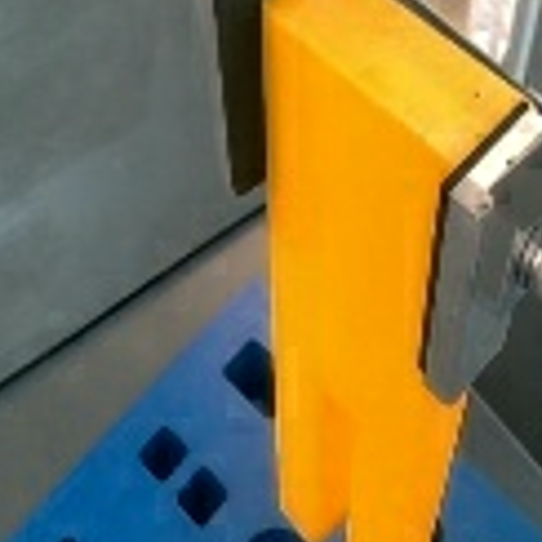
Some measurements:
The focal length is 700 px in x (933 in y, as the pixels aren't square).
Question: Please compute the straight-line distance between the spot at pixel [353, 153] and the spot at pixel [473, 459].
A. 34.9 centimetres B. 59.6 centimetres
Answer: A.

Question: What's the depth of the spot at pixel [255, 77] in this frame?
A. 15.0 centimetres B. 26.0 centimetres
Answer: A.

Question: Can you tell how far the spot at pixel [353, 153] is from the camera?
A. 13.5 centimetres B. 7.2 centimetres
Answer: A.

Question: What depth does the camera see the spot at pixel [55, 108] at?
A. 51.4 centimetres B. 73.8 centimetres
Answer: A.

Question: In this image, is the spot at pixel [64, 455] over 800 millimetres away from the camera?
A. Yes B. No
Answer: B.

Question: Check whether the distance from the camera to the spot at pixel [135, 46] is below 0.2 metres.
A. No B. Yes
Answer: A.

